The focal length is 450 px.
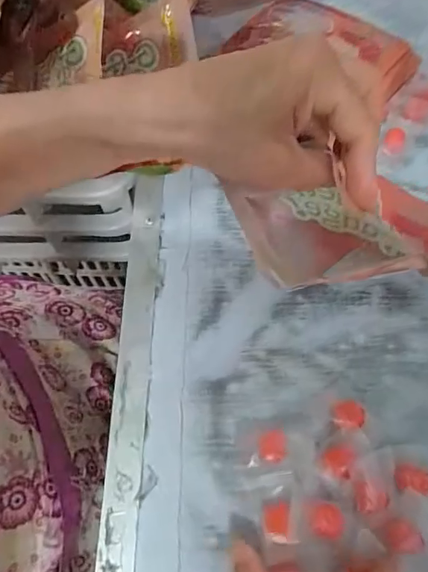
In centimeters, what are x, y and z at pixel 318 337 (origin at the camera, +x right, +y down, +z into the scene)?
(8.1, 4.0, 34.7)

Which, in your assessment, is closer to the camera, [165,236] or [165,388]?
[165,388]

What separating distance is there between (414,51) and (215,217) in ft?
0.996

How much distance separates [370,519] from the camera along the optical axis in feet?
0.932

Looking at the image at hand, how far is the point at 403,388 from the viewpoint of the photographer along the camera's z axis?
1.088 feet

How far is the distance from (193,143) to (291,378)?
0.199 meters

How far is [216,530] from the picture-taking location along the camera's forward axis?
291 mm

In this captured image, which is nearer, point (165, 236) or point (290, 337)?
point (290, 337)

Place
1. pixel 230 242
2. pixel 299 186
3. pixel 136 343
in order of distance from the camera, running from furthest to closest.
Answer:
pixel 230 242 → pixel 136 343 → pixel 299 186

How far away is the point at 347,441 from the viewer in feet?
0.990

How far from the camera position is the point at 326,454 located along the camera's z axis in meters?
0.302

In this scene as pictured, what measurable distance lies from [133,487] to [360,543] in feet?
0.490

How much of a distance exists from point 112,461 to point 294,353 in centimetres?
15.2

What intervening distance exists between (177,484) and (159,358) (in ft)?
0.292

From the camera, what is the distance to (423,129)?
0.429 metres

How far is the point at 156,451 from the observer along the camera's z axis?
1.026 feet

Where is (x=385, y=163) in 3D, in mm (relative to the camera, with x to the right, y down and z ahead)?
(164, -116, 426)

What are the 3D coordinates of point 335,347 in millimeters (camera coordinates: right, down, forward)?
(94, 47, 344)

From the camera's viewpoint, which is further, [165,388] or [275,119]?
[165,388]

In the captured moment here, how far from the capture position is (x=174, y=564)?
0.284 meters

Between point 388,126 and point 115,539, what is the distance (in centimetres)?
41.3

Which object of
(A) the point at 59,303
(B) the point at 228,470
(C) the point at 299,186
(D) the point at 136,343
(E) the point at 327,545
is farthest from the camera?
(A) the point at 59,303

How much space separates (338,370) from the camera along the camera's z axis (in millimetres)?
337
